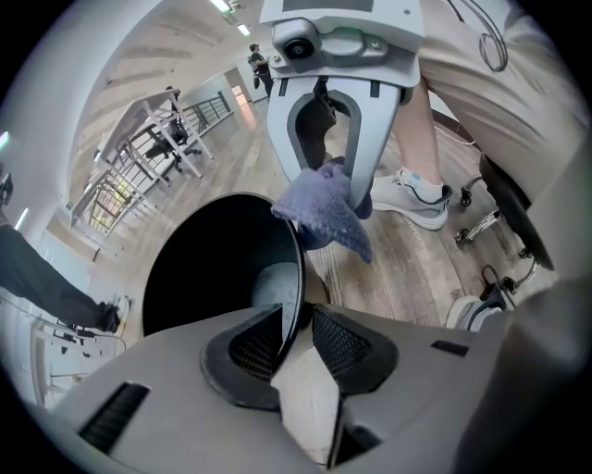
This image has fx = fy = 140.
Please report the distance between the lens and the cloth at (323, 208). Use millimeters. Number only. Answer: 81
what depth is point (370, 224) at
Use millimeters. Number only. Answer: 363
Looking at this photo, what's the depth of point (359, 320) (millimeters)? Number only. Answer: 68
When you look at this photo, can you tell me which of the two, point (235, 144) or point (343, 187), is positioned farther away from the camera that took it? Answer: point (235, 144)
Which one is deeper in the image, point (398, 214) or point (305, 200)? Answer: point (398, 214)
Determine the distance from point (370, 224) to the cloth at (323, 208). Use millimeters. Number only. Answer: 341
Work out how far point (192, 199) is from point (359, 320). Use millimeters. Number only. Answer: 1073
